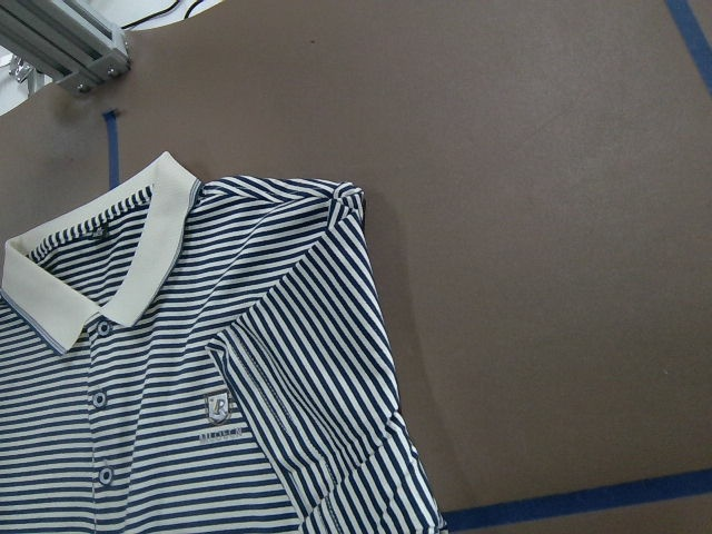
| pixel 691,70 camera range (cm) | 27.7 |
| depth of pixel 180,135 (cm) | 39.9 |
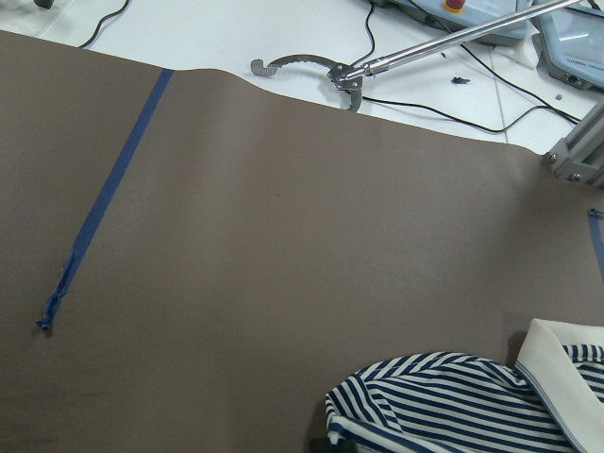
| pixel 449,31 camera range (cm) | 70.9 |
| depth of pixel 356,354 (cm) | 28.5 |
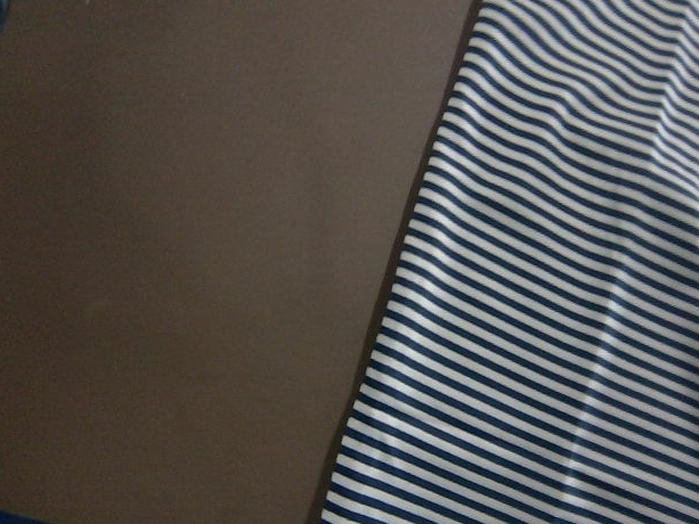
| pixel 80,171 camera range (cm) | 18.4 |
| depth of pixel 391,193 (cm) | 20.4 |
